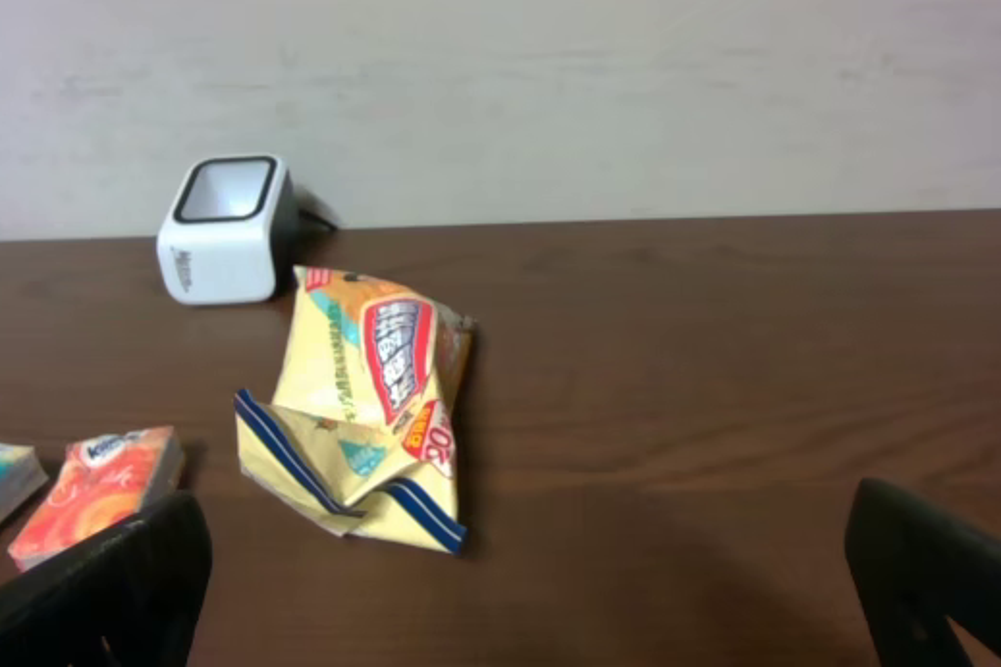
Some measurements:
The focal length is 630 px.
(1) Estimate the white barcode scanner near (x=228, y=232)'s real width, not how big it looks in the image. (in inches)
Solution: 4.0
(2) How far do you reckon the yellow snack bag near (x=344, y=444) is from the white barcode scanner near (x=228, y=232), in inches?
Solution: 10.4
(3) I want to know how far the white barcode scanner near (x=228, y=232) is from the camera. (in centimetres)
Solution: 47.2
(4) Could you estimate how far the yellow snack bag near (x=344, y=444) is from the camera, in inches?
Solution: 11.2
